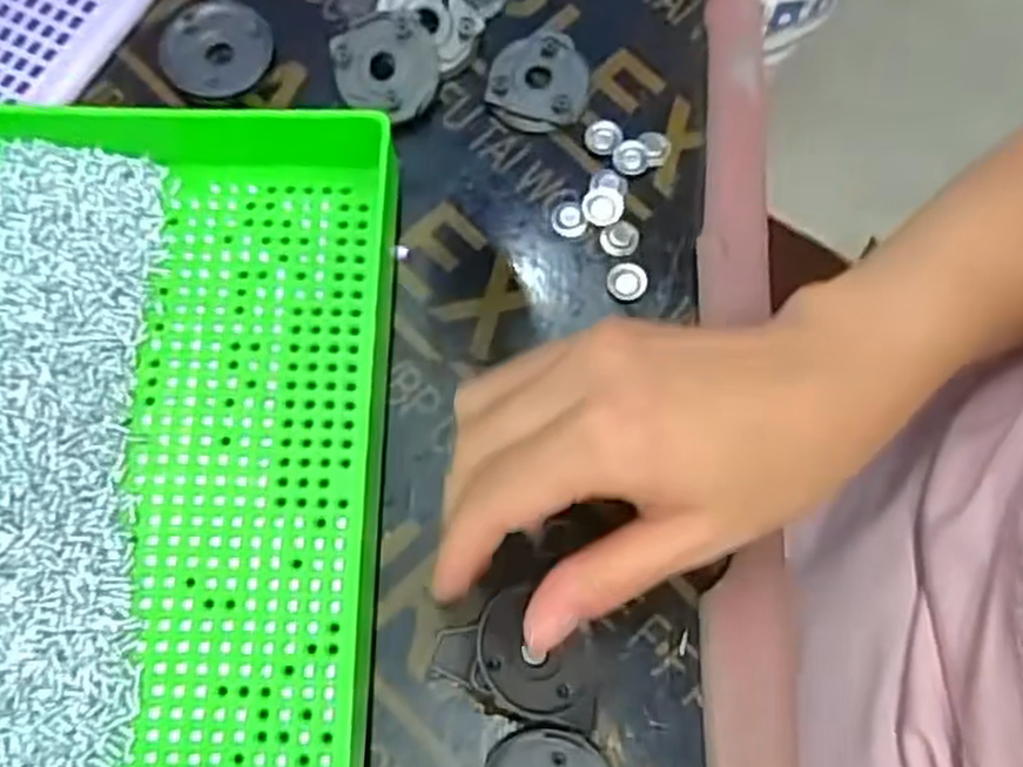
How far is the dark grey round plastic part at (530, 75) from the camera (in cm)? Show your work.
Opposite edges: (486, 81), (589, 81)
Actual span ≈ 4.1 cm
Span in the image = 589 - 486 = 103 px
Focal length ≈ 850 px
Distance from the camera = focal length * actual span / span in the image = 850 * 4.1 / 103 = 33.8 cm
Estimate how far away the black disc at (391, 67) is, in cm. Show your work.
Opposite edges: (396, 11), (395, 124)
Actual span ≈ 4.4 cm
Span in the image = sqrt((396 - 395)^2 + (124 - 11)^2) = 113 px
Distance from the camera = focal length * actual span / span in the image = 850 * 4.4 / 113 = 33.1 cm
